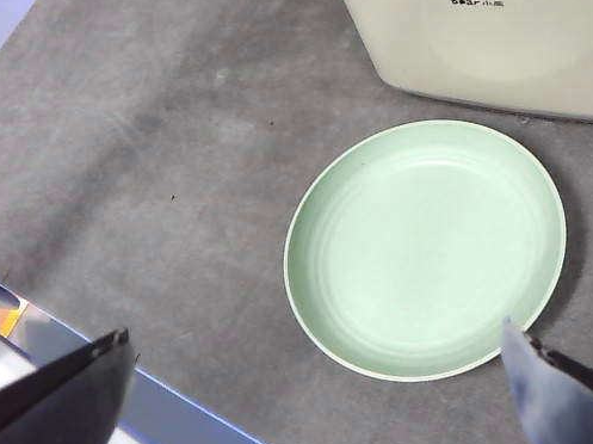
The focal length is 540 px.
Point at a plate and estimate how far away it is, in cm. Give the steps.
Position in the image: (426, 250)
Opposite edges: (284, 251), (564, 251)
Size in the image = 564 - 284 = 280 px
Physical size ≈ 19.4 cm
Depth = focal length · physical size / size in the image = 540 · 19.4 / 280 = 37.4 cm
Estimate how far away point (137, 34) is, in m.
0.66
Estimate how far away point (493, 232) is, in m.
0.37
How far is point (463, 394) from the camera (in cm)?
34.3
